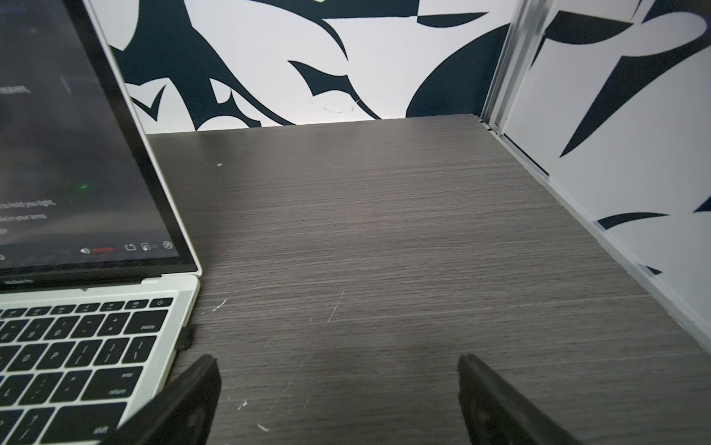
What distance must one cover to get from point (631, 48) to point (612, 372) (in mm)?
312

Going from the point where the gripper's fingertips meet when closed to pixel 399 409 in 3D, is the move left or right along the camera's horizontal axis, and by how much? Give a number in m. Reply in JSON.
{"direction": "right", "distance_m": 0.033}

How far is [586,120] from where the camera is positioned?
1.025ft

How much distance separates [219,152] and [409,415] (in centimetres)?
37.6

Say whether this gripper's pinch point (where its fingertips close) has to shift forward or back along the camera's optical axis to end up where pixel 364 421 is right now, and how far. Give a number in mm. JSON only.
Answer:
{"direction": "forward", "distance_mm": 48}

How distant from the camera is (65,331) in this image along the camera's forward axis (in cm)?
17.9

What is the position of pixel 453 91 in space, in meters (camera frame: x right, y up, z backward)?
(0.193, 0.214, -0.428)

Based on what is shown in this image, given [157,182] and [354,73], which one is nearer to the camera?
[157,182]

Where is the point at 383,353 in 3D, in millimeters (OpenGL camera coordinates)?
(28, -81, -168)

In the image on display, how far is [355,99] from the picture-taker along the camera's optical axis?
43.0 cm

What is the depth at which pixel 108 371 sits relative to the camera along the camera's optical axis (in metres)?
0.160

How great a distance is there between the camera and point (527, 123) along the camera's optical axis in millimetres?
398

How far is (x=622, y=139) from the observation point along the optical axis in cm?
27.7

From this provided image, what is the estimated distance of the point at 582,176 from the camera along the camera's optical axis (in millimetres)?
318

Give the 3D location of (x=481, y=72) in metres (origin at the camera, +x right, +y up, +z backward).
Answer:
(0.232, 0.236, -0.412)

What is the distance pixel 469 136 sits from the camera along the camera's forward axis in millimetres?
394

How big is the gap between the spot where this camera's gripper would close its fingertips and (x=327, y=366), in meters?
0.078

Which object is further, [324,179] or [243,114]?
[243,114]

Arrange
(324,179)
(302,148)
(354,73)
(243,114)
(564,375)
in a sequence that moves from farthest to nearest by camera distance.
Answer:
(243,114) > (354,73) > (302,148) > (324,179) > (564,375)

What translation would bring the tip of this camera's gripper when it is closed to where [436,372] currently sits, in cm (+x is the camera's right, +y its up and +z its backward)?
(6.0, -3.8, -6.4)

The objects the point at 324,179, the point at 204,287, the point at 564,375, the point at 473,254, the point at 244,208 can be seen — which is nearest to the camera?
the point at 564,375

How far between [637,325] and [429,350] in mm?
154

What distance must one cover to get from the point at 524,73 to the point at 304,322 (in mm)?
479

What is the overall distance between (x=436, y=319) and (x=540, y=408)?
0.070 metres

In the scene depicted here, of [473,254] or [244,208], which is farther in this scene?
[244,208]

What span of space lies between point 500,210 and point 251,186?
0.945ft

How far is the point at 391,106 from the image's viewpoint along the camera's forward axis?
440 mm
